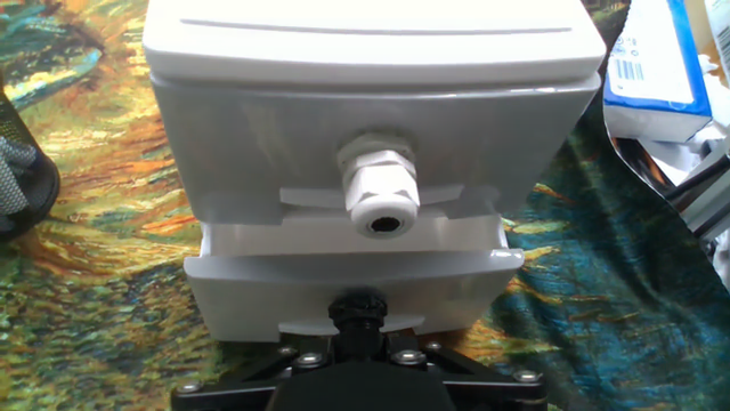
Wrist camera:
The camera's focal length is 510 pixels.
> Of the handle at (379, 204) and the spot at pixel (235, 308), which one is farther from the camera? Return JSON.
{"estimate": "spot at pixel (235, 308)"}
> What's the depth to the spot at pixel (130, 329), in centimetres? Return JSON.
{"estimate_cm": 31}
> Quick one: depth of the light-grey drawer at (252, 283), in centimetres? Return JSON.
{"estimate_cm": 21}
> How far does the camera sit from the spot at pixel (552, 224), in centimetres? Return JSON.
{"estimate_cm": 39}
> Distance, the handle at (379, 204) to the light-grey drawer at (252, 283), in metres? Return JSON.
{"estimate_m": 0.07}
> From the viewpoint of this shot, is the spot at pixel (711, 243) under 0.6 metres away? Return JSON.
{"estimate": true}
